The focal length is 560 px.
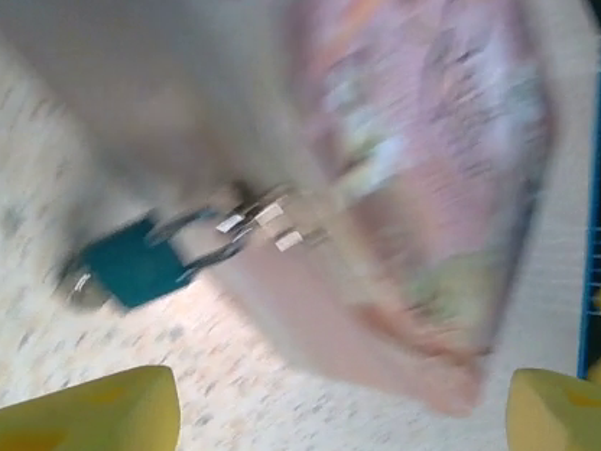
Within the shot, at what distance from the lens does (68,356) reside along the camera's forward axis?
0.183m

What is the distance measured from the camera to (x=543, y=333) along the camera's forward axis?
543mm

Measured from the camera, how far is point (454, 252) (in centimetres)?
19.9

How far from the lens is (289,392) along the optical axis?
0.263 metres

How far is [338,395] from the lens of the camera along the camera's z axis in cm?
29.1

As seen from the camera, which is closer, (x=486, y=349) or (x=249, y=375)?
(x=486, y=349)

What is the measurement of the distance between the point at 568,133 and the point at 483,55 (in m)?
0.452

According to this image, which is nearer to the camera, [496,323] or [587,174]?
[496,323]

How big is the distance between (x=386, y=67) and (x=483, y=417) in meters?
0.354

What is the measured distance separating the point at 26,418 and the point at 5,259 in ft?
0.348

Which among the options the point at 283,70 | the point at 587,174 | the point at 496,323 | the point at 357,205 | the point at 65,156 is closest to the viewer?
the point at 283,70

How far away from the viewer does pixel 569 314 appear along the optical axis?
61.4 centimetres

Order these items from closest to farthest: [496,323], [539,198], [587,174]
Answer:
[496,323] → [539,198] → [587,174]

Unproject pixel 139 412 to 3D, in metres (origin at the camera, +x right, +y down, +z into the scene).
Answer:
(-0.022, 0.026, 0.080)

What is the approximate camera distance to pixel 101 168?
0.189m

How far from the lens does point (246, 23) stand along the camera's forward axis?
11.8 cm

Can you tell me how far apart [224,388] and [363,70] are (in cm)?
14.3

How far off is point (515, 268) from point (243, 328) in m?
0.121

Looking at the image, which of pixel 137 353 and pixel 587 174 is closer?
pixel 137 353

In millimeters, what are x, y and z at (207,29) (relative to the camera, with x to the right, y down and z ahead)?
(-19, -39, 112)

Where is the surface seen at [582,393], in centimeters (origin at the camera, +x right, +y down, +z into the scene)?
(4.0, 2.4, 7.8)

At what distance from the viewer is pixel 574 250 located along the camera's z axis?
0.622m

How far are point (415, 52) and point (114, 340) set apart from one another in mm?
137
